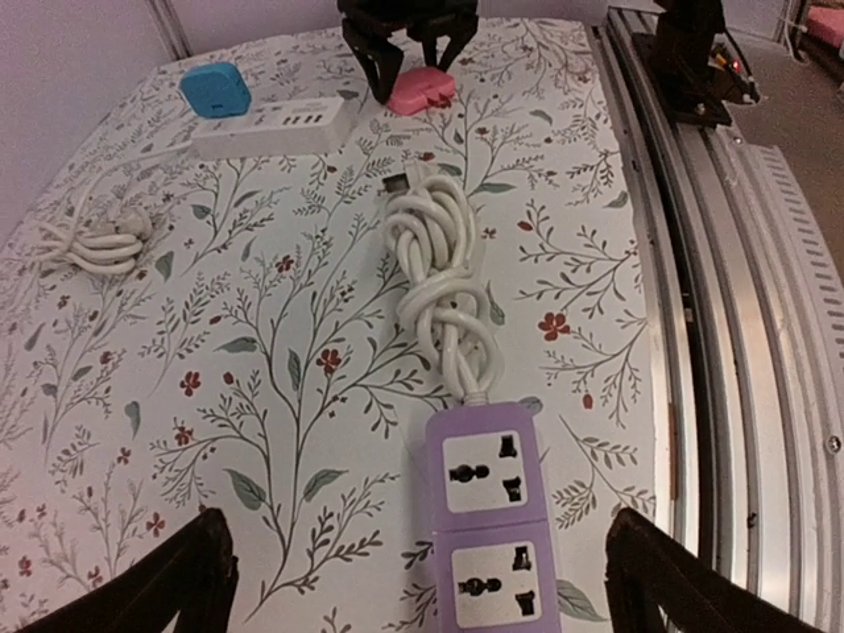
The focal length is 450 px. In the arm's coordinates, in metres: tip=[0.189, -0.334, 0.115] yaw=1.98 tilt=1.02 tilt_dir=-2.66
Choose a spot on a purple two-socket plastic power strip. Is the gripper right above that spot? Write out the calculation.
Purple two-socket plastic power strip: pixel (493, 554)
Spot straight below the gripper: (445, 556)
Offset right in the picture ≈ 0.020 m
Offset up in the picture ≈ 0.000 m
Picture right, in the arm's axes = (cos(yaw), sin(yaw)) = (cos(1.98), sin(1.98)) = (-0.398, 0.917)
Picture up, in the arm's axes = (-sin(yaw), cos(yaw)) = (-0.917, -0.398)
Move = offset right × picture right + offset up × picture up = 0.020 × (-0.398, 0.917) + 0.000 × (-0.917, -0.398) = (-0.008, 0.018) m
Goal = tip + move = (0.189, -0.334) + (-0.008, 0.018) = (0.181, -0.316) m
Length of the move = √((-0.008)² + 0.018²) = 0.01970 m
Lined up (within 0.02 m)? 0.01970 < 0.02, so yes
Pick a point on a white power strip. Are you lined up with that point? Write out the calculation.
White power strip: pixel (303, 125)
Spot straight below the gripper: (445, 556)
Offset right in the picture ≈ -0.110 m
Offset up in the picture ≈ 0.318 m
Picture right, in the arm's axes = (cos(yaw), sin(yaw)) = (cos(1.98), sin(1.98)) = (-0.398, 0.917)
Picture up, in the arm's axes = (-sin(yaw), cos(yaw)) = (-0.917, -0.398)
Move = offset right × picture right + offset up × picture up = -0.110 × (-0.398, 0.917) + 0.318 × (-0.917, -0.398) = (-0.248, -0.227) m
Goal = tip + move = (0.189, -0.334) + (-0.248, -0.227) = (-0.059, -0.561) m
Length of the move = √((-0.248)² + (-0.227)²) = 0.336 m
Lined up (within 0.02 m)? 0.336 ≥ 0.02, so no
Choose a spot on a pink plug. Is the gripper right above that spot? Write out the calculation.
Pink plug: pixel (426, 86)
Spot straight below the gripper: (445, 556)
Offset right in the picture ≈ -0.006 m
Offset up in the picture ≈ 0.379 m
Picture right, in the arm's axes = (cos(yaw), sin(yaw)) = (cos(1.98), sin(1.98)) = (-0.398, 0.917)
Picture up, in the arm's axes = (-sin(yaw), cos(yaw)) = (-0.917, -0.398)
Move = offset right × picture right + offset up × picture up = -0.006 × (-0.398, 0.917) + 0.379 × (-0.917, -0.398) = (-0.345, -0.156) m
Goal = tip + move = (0.189, -0.334) + (-0.345, -0.156) = (-0.156, -0.490) m
Length of the move = √((-0.345)² + (-0.156)²) = 0.379 m
Lined up (within 0.02 m)? 0.379 ≥ 0.02, so no
